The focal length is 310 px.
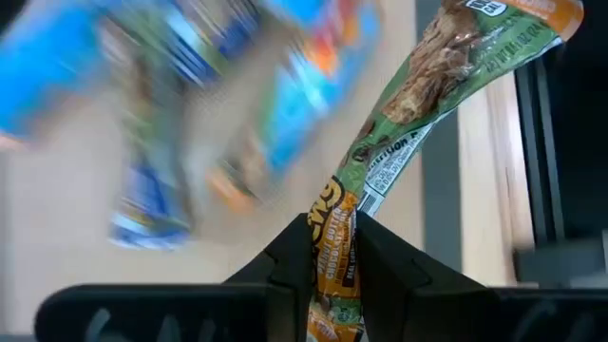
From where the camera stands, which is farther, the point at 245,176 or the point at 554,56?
the point at 554,56

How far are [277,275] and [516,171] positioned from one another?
0.21 metres

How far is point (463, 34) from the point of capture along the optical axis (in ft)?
0.29

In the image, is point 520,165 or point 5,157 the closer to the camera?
point 5,157

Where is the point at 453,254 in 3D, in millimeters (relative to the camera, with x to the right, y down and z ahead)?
(97, 53, 202)

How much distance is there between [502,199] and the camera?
0.20m

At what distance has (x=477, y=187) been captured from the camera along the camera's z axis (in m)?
0.20

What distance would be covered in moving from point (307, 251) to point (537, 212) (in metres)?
0.21

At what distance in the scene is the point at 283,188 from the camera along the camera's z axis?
19.0 centimetres

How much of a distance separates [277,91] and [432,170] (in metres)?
0.11

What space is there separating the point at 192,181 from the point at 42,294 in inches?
4.25

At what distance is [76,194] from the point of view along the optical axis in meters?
0.18

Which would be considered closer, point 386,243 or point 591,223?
point 386,243

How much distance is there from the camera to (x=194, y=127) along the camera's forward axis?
185mm

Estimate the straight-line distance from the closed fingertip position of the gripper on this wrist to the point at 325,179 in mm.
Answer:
85

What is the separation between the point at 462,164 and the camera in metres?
0.20

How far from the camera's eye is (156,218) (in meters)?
0.17

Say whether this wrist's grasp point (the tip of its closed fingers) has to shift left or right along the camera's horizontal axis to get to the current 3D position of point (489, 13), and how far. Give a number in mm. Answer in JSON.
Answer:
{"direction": "right", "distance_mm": 42}

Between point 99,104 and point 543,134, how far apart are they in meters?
0.29

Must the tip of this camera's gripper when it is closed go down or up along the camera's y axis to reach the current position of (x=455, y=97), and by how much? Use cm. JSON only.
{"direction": "up", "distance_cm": 4.3}

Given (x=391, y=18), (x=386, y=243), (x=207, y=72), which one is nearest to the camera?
(x=386, y=243)

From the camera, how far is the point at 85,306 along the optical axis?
1.36 inches

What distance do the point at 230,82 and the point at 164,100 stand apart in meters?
0.04

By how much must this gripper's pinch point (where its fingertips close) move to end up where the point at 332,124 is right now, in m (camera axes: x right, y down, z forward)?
(0.006, -0.050, 0.083)

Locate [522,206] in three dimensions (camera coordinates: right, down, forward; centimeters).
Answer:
(14.7, 2.2, 20.7)

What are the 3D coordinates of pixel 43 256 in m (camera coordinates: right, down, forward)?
(-0.154, 0.048, 0.178)

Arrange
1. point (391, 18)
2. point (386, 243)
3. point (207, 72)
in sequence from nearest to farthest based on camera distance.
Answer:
point (386, 243)
point (207, 72)
point (391, 18)
